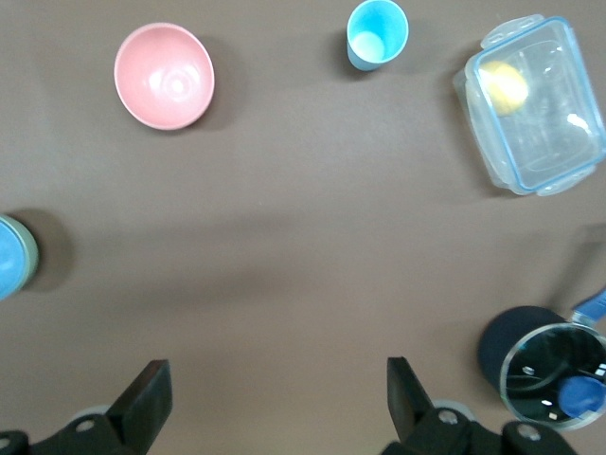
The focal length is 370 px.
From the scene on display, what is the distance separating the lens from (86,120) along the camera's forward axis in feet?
1.816

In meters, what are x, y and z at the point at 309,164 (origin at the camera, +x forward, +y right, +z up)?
(0.567, 0.006, 0.100)

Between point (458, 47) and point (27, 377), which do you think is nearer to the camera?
point (458, 47)

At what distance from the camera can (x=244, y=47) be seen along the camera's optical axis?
1.768 feet

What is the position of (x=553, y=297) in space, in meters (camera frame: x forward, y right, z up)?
(0.607, 0.415, -0.114)

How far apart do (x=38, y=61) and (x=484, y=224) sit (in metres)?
0.727

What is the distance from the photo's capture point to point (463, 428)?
0.099 metres

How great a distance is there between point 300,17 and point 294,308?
0.447 meters

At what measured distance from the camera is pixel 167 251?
0.590 meters

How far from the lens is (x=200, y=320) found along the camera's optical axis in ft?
2.004

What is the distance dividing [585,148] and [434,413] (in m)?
0.580

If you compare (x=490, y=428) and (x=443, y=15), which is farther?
(x=490, y=428)

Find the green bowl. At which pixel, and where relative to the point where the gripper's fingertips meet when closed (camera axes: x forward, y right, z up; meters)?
[34, 258], offset (0.402, -0.412, 0.014)

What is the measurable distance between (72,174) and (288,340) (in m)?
0.435

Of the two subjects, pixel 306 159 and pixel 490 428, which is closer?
pixel 306 159

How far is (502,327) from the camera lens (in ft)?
1.935

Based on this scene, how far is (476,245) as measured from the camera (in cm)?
59.2

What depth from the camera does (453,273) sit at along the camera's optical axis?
0.599m
